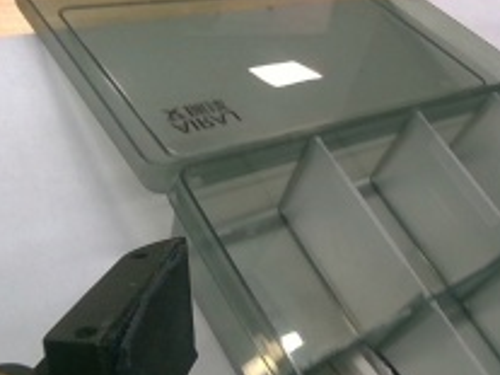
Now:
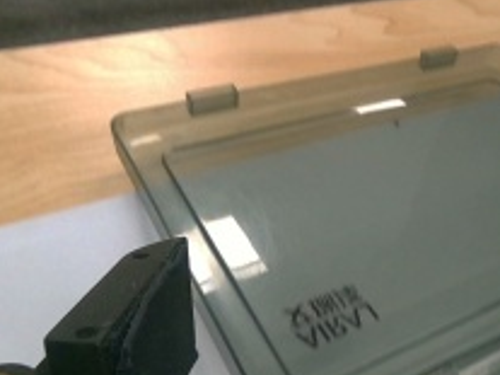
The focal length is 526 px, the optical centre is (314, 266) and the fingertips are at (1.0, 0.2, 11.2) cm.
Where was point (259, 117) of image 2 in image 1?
out of view
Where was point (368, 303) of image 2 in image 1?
[233, 111]
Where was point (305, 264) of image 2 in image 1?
[182, 85]
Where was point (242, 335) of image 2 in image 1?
[125, 120]
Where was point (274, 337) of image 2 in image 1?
[152, 124]
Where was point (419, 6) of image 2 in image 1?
out of view
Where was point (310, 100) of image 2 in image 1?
out of view
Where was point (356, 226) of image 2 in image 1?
[230, 72]
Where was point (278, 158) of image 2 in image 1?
[164, 22]
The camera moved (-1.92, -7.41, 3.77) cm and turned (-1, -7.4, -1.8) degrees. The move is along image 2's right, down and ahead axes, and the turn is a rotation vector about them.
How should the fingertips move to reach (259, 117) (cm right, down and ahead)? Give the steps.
Match in image 1: out of view, so can't triangulate
Depth ~ 20.9 cm
Right of the camera = (x - centre x) * depth / focal length = (259 - 314) * 20.9 / 526 = -2.2 cm
Down from the camera = (y - centre y) * depth / focal length = (117 - 266) * 20.9 / 526 = -5.9 cm
Offset = (right, down, depth) - fingertips = (-2.2, -5.9, 20.9) - (1.0, 0.2, 11.2) = (-3.2, -6.1, 9.7) cm
Between the fingers? no
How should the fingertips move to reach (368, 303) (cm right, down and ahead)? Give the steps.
Match in image 1: (233, 111)
Lens distortion: small
Corrected for the turn = (233, 111) rotated by (1, 7.4, 1.8) degrees = (306, 101)
Shift in y = 101 - 303 = -202 px
Pixels from centre = 101 - 266 = -165 px
Depth = (focal length * move down - pixels from centre * move ahead) / shift = (526 * (-7.41) - (-165) * 3.77) / (-202) = (-3897.66 - (-622.05)) / (-202) = -3275.61 / (-202) = 16.2 cm
Right of the camera = (x - centre x) * depth / focal length = (368 - 314) * 16.2 / 526 = 1.7 cm
Down from the camera = (y - centre y) * depth / focal length = (303 - 266) * 16.2 / 526 = 1.1 cm
Offset = (right, down, depth) - fingertips = (1.7, 1.1, 16.2) - (1.0, 0.2, 11.2) = (0.7, 0.9, 5.0) cm
Between the fingers? no
